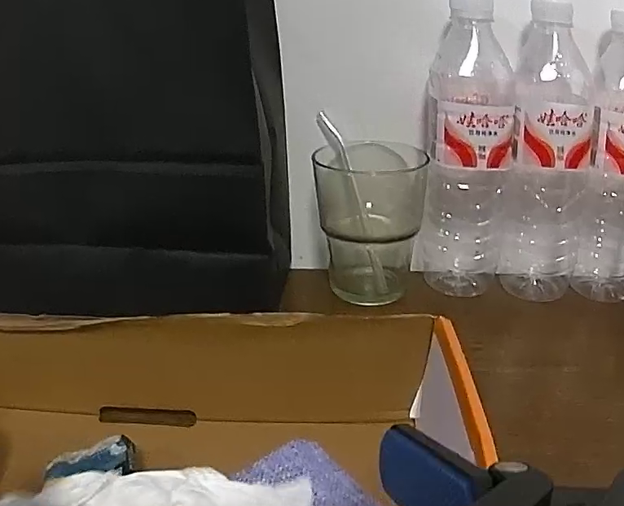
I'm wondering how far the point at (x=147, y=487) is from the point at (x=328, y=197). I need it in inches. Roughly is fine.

11 inches

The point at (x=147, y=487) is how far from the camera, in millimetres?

183 millimetres

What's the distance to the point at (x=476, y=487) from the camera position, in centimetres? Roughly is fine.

10 centimetres

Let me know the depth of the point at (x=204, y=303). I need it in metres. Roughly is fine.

0.41 metres

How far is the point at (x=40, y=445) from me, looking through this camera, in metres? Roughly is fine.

0.31 metres

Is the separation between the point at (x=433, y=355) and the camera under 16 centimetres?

no

